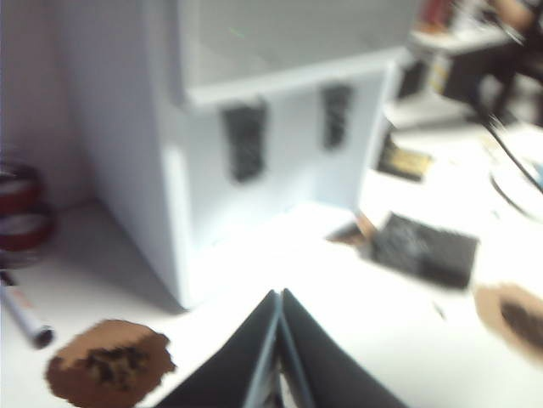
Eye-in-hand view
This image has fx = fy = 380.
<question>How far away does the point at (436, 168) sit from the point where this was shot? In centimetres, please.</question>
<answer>60.8</answer>
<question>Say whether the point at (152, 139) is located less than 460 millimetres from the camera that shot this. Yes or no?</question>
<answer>Yes</answer>
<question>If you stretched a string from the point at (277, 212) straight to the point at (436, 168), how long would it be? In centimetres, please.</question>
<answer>29.8</answer>
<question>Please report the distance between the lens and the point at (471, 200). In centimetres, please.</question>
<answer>54.0</answer>
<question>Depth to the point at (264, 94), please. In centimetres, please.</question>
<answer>27.6</answer>
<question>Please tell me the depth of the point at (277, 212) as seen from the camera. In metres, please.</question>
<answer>0.459</answer>
